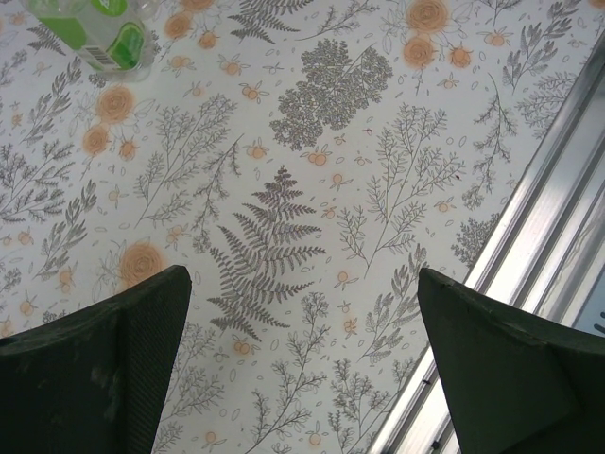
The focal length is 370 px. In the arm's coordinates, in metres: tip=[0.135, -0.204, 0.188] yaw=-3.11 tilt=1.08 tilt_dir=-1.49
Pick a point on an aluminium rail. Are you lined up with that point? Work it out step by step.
Aluminium rail: pixel (548, 237)
Spot straight below the gripper: (325, 291)
Gap right in the image ≈ 0.190 m
Gap up in the image ≈ 0.043 m
Image right, in the arm's axes = (cos(yaw), sin(yaw)) = (cos(-3.11), sin(-3.11)) = (-1.000, -0.032)
Image up, in the arm's axes = (-sin(yaw), cos(yaw)) = (0.032, -1.000)
Move = gap right · image right + gap up · image up = 0.190 · (-1.000, -0.032) + 0.043 · (0.032, -1.000) = (-0.189, -0.049) m
Target = tip + move = (0.135, -0.204) + (-0.189, -0.049) = (-0.054, -0.253) m
Distance to move = √((-0.189)² + (-0.049)²) = 0.195 m
Lined up (within 0.02 m)? 0.195 ≥ 0.02, so no
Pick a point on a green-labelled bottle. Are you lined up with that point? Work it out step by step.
Green-labelled bottle: pixel (95, 32)
Spot straight below the gripper: (325, 291)
Gap right in the image ≈ -0.188 m
Gap up in the image ≈ 0.214 m
Image right, in the arm's axes = (cos(yaw), sin(yaw)) = (cos(-3.11), sin(-3.11)) = (-1.000, -0.032)
Image up, in the arm's axes = (-sin(yaw), cos(yaw)) = (0.032, -1.000)
Move = gap right · image right + gap up · image up = -0.188 · (-1.000, -0.032) + 0.214 · (0.032, -1.000) = (0.195, -0.208) m
Target = tip + move = (0.135, -0.204) + (0.195, -0.208) = (0.330, -0.412) m
Distance to move = √(0.195² + (-0.208)²) = 0.285 m
Lined up (within 0.02 m)? 0.285 ≥ 0.02, so no
